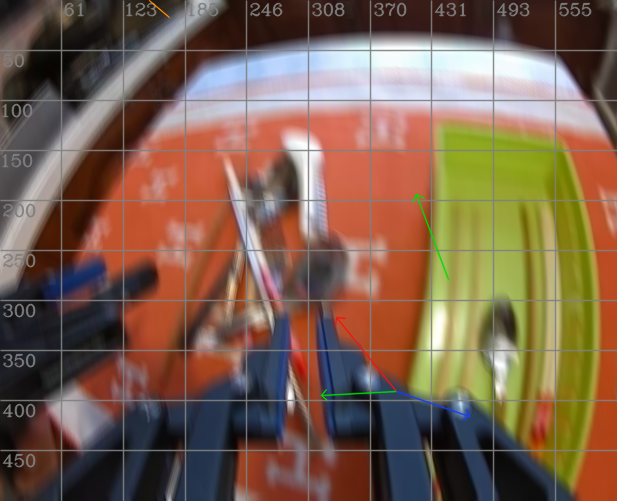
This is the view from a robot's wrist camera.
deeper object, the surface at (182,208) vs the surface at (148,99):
The surface at (148,99)
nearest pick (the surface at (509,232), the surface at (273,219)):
The surface at (509,232)
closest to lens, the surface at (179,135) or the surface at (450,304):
The surface at (450,304)
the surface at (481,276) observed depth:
192 millimetres
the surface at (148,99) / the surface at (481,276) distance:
626 millimetres
